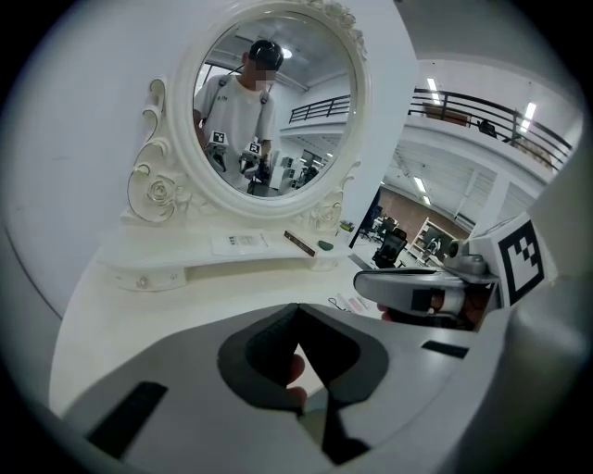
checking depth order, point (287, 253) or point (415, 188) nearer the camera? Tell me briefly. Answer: Of point (287, 253) and point (415, 188), the shallower in depth is point (287, 253).
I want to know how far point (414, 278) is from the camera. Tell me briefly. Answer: From the viewpoint of this photo, point (414, 278) is 0.3 ft away.
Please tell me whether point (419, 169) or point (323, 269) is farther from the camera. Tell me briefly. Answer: Given point (419, 169) and point (323, 269), the farther one from the lens is point (419, 169).
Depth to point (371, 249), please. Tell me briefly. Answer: Point (371, 249) appears at a camera distance of 12.7 ft.
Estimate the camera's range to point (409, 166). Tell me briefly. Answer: The distance between the lens and point (409, 166) is 10.3 ft.
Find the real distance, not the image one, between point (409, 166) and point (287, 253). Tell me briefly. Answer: The 3D distance between point (409, 166) and point (287, 253) comes to 15.7 ft.
